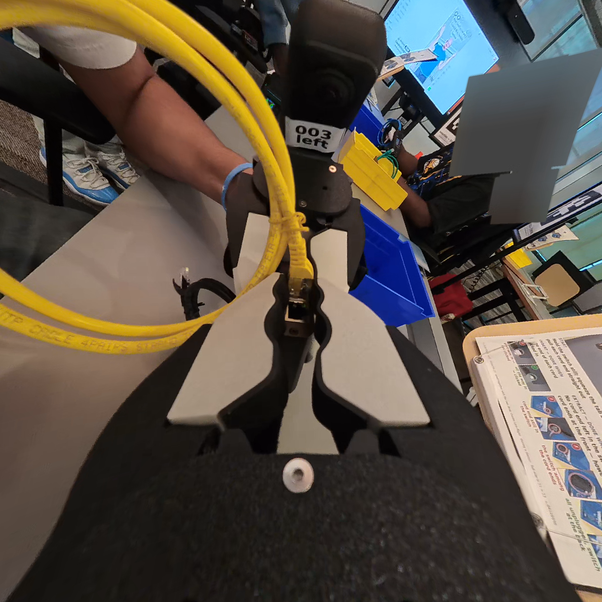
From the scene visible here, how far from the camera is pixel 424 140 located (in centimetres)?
393.4

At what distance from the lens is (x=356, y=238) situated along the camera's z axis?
0.178 meters

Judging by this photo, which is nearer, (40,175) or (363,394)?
(363,394)

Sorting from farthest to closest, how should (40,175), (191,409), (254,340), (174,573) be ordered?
1. (40,175)
2. (254,340)
3. (191,409)
4. (174,573)

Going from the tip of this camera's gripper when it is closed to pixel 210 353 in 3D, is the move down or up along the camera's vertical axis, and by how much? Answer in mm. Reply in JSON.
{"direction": "down", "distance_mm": 27}

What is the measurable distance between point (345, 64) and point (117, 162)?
1340 millimetres

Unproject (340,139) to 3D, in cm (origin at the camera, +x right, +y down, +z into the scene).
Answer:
(2.6, -10.8, 17.0)

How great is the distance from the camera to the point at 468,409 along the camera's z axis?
0.215ft

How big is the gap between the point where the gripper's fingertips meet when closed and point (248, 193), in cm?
7.8

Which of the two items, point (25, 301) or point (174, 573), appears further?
point (25, 301)

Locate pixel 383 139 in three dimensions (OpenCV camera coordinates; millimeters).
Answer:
(397, -771, 1209)

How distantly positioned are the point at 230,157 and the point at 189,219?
10.6cm

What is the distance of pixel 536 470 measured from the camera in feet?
0.985

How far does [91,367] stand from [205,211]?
262 mm

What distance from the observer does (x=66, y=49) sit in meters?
0.247

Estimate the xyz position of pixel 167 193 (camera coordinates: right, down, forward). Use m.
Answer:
(-0.191, -0.155, 0.363)

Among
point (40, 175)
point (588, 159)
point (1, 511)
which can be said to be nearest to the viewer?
point (1, 511)

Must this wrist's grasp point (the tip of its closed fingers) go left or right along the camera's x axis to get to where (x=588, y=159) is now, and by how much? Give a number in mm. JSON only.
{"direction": "right", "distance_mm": 5125}

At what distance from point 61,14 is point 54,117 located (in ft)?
1.187

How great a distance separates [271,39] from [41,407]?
119.0cm

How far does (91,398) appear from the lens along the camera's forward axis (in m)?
0.208

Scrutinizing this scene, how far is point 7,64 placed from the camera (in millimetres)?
294

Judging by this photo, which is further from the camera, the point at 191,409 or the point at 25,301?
the point at 25,301

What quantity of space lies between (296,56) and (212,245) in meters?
0.281

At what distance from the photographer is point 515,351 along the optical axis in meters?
0.395

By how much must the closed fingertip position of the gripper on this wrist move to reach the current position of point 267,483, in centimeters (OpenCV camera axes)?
(-0.6, 4.5, -9.5)

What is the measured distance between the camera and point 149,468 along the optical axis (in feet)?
0.175
